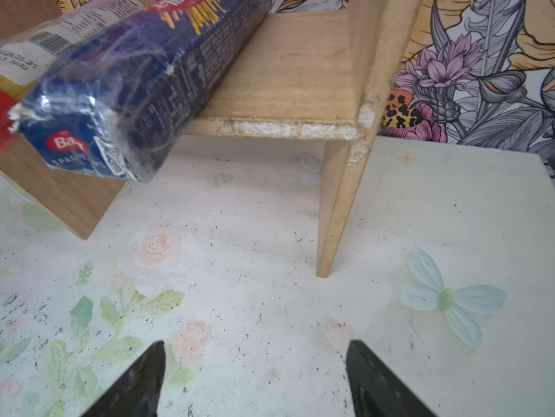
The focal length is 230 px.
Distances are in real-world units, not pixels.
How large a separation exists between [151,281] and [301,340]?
21.8 centimetres

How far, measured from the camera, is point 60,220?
312 mm

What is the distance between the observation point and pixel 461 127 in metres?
0.466

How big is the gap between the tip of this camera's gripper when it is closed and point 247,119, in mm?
128

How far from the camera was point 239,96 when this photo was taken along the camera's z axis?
0.173 metres

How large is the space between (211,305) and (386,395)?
10.49 inches

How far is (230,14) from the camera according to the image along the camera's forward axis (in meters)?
0.181

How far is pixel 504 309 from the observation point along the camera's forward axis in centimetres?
29.1

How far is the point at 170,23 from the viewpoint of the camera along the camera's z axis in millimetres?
140

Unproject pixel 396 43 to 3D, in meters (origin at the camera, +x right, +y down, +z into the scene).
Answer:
(0.053, -0.070, 0.116)

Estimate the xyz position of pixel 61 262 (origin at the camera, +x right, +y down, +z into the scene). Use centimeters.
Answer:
(-34.1, 7.9, 33.3)

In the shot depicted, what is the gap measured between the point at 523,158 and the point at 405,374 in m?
0.409

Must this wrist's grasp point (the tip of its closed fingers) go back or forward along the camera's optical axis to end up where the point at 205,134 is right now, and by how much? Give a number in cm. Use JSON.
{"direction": "forward", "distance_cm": 7.6}

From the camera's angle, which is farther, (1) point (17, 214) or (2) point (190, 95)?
(1) point (17, 214)

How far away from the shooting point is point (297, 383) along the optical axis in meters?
0.246

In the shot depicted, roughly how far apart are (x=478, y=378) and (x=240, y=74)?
0.360 m

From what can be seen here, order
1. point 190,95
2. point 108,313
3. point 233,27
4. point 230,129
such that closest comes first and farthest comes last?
point 190,95
point 230,129
point 233,27
point 108,313

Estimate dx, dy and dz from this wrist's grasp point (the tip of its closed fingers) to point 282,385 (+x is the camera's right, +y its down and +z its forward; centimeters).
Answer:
(1.4, 12.3, 15.3)

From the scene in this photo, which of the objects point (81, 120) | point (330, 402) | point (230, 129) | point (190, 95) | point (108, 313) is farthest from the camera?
point (108, 313)

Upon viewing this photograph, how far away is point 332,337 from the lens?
0.272 m

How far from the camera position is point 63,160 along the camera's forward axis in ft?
0.373

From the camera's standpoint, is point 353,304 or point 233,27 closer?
point 233,27

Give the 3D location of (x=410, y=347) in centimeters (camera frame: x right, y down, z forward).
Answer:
(14.7, 14.5, 26.6)

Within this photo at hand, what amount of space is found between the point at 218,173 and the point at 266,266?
202 mm

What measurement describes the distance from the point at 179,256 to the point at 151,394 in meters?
0.283

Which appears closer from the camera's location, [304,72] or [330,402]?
[304,72]

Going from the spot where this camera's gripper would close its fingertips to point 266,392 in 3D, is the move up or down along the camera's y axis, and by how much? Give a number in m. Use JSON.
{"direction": "down", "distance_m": 0.129}
